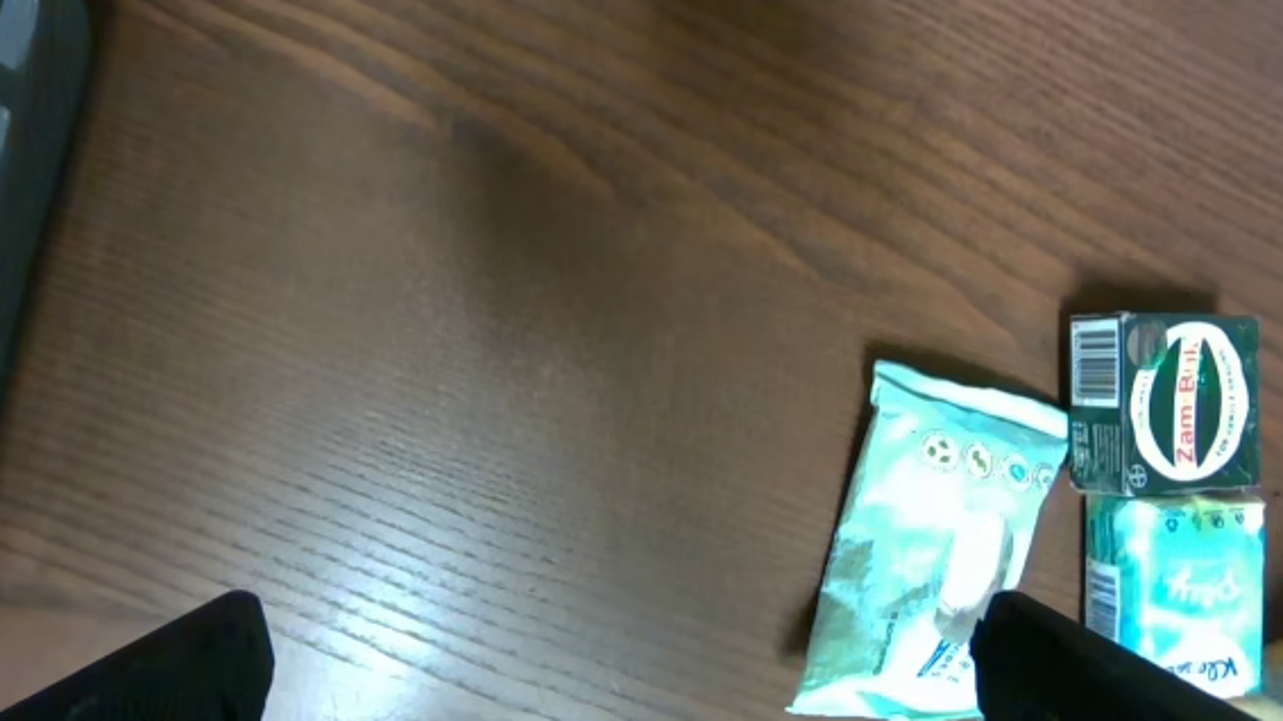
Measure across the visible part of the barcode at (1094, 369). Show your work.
Physical size ≈ 3.1 cm
Edge pixels: (1094, 320), (1094, 406)
Apparent size = 406 - 320 = 86 px
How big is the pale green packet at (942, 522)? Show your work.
Physical size ≈ 11.6 cm
Edge pixels: (893, 719), (976, 389)
Apparent size = √((976 - 893)² + (719 - 389)²) = 340 px
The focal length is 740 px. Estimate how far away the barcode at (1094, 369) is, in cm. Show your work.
Depth = focal length × physical size / apparent size = 740 × 3.1 / 86 = 26.7 cm
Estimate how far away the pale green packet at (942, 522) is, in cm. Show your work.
Depth = focal length × physical size / apparent size = 740 × 11.6 / 340 = 25.2 cm
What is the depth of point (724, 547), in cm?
26.4
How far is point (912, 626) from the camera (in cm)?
23.9
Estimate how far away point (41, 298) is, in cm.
23.3
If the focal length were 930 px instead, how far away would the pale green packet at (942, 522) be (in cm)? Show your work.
Depth = focal length × physical size / apparent size = 930 × 11.6 / 340 = 31.7 cm
